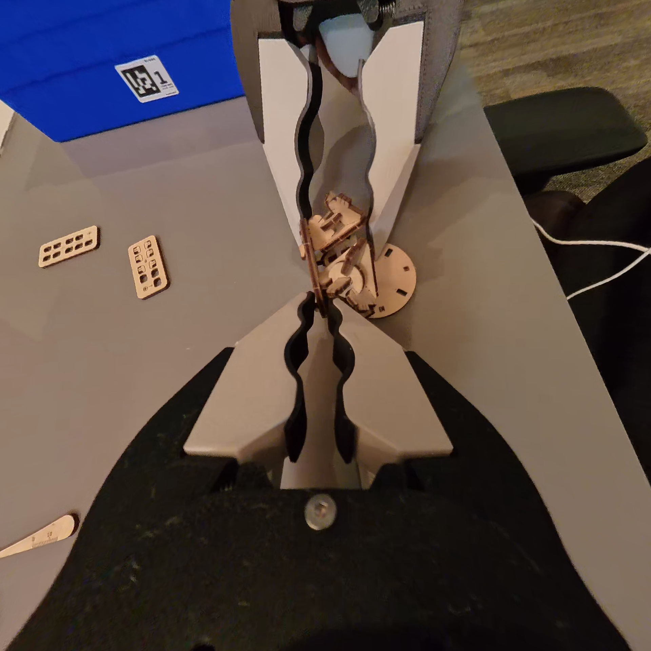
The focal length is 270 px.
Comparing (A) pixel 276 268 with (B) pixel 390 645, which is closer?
(B) pixel 390 645

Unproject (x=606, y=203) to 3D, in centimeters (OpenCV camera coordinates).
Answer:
(21.1, -9.2, 20.5)

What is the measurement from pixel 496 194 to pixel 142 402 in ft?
0.907

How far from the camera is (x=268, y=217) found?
214 millimetres

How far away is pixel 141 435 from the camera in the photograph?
0.073 metres

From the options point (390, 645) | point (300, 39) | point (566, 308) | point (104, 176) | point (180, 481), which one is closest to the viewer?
point (390, 645)

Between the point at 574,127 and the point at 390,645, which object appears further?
the point at 574,127

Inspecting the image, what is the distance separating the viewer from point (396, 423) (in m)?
0.071

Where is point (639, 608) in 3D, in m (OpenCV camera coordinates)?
(0.129, 0.117, 0.113)

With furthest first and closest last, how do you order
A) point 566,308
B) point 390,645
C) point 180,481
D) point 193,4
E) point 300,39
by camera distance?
point 193,4, point 566,308, point 300,39, point 180,481, point 390,645

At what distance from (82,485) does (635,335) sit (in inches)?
13.04

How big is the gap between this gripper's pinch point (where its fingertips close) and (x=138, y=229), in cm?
19.0

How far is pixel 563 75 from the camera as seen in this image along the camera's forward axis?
3.751 feet

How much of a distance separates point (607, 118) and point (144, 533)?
1.477 feet

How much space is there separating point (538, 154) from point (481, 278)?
0.627ft

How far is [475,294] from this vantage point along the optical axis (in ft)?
0.552

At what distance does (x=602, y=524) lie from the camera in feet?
0.405

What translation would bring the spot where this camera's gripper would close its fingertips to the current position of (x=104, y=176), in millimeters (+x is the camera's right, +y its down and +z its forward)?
(-212, -129, 110)

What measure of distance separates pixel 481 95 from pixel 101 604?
168.4 cm

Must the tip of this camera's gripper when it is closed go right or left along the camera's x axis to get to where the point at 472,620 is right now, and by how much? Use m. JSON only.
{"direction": "right", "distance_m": 0.021}

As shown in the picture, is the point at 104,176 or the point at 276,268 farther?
the point at 104,176

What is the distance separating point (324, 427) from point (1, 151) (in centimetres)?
46.4

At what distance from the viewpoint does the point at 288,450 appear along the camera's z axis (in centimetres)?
7.1

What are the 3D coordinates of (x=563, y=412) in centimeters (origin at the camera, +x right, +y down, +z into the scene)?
(12.2, 4.5, 14.0)

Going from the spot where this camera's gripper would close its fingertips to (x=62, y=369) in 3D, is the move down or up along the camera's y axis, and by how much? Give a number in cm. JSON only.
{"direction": "down", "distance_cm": 4.6}

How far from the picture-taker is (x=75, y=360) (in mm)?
197

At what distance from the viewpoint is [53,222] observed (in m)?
0.251
